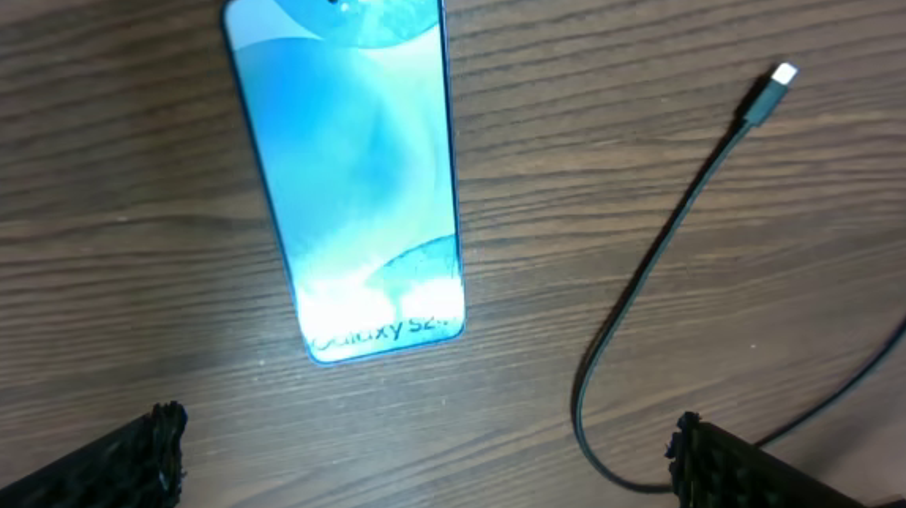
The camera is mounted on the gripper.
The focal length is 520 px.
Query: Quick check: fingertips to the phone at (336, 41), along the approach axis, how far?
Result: Roughly 0.121 meters ahead of the tips.
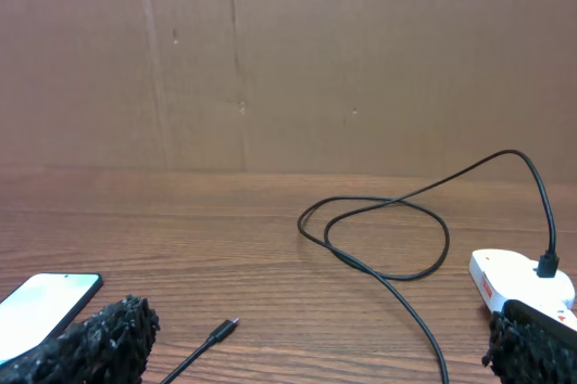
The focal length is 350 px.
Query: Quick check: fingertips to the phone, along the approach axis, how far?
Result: Roughly 0.175 meters ahead of the tips.
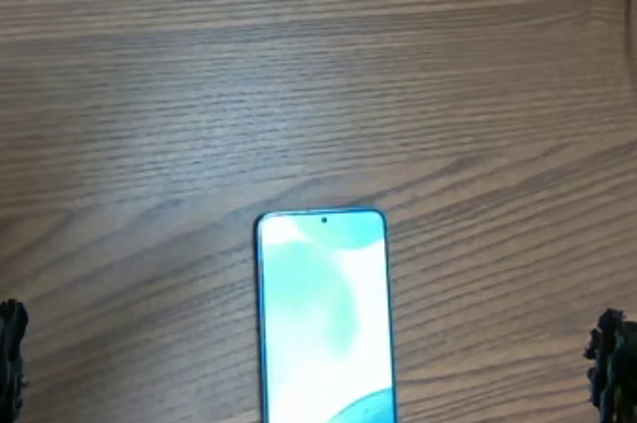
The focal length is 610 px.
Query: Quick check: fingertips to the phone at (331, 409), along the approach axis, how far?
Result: Roughly 0.157 meters ahead of the tips.
